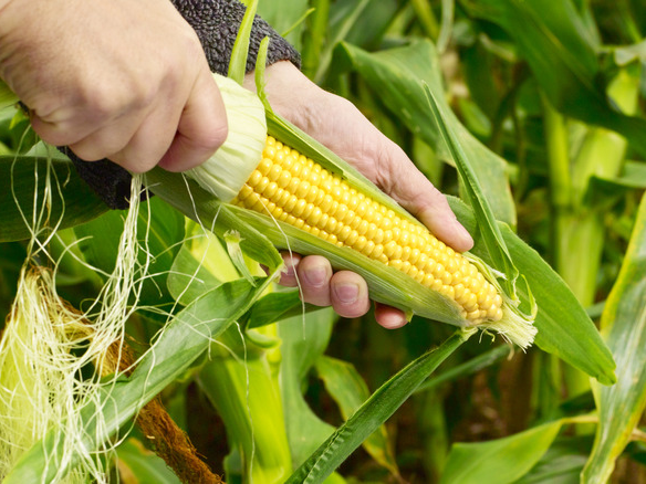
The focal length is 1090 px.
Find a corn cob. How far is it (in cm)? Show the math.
Pixel: (351, 220)
Edge pixels: (225, 144), (533, 333)
Size in the image = sqrt((533 - 225)^2 + (333 - 144)^2) = 361 px
Physical size ≈ 19.5 cm
Depth = focal length * physical size / size in the image = 1090 * 19.5 / 361 = 58.9 cm
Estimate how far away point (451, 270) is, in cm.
61.0
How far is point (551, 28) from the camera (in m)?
0.87
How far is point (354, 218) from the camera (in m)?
0.59
